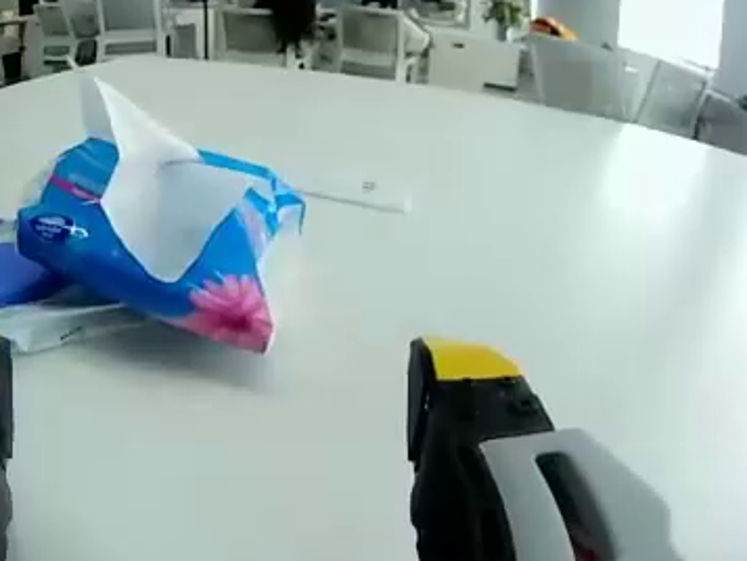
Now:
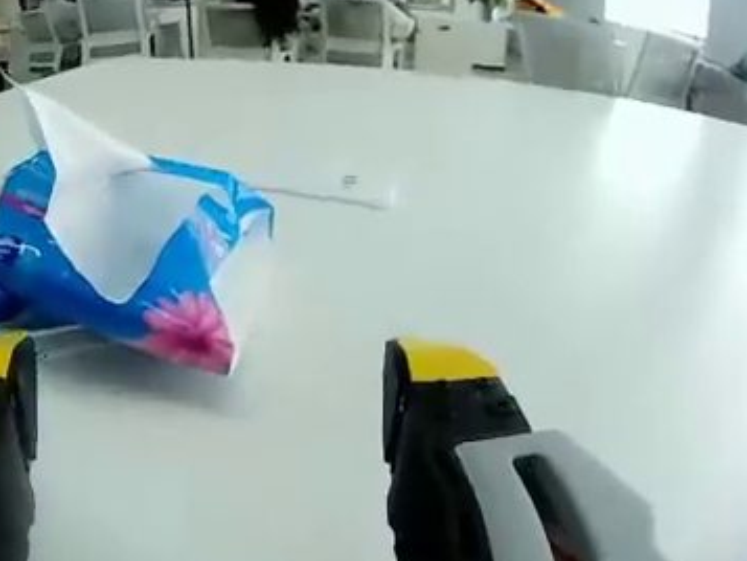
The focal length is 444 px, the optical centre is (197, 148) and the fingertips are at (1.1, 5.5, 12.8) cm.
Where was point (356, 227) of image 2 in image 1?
[375, 229]
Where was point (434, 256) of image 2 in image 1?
[448, 262]
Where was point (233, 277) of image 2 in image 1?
[273, 264]
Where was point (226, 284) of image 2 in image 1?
[268, 269]
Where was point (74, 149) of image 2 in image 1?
[134, 137]
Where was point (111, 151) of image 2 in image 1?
[163, 141]
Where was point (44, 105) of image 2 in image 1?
[108, 93]
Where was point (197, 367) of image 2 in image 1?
[235, 345]
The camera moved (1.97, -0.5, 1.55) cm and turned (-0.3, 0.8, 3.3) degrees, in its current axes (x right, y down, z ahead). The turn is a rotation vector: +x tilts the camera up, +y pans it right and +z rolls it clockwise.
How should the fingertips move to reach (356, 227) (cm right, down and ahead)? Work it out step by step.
In image 1: (375, 229)
Lens distortion: too large to triangulate
Depth by eye ≈ 31.1 cm
Right of the camera ≈ 11.8 cm
Down from the camera ≈ 5.9 cm
Offset = (right, down, depth) − fingertips = (11.8, 5.9, 31.1) − (1.1, 5.5, 12.8) = (10.7, 0.4, 18.3) cm
Would closing now pinch that exact spot? no
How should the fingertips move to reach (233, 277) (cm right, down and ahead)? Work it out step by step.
In image 1: (273, 264)
Lens distortion: small
With the camera's turn undone = (273, 264) rotated by (0.3, -0.8, -3.3) degrees = (273, 257)
Parallax in x = 273 − 233 = 40 px
Pixels from centre = 273 − 197 = 76 px
Depth = (focal length × move right − pixels from centre × move ahead) ÷ parallax = (444 × 1.97 − 76 × 1.55) ÷ 40 = (874.68 − 117.8) ÷ 40 = 756.88 ÷ 40 = 18.9 cm
Right of the camera ≈ 1.6 cm
Down from the camera ≈ 5.7 cm
Offset = (right, down, depth) − fingertips = (1.6, 5.7, 18.9) − (1.1, 5.5, 12.8) = (0.5, 0.2, 6.1) cm
Would closing now pinch that exact spot? no
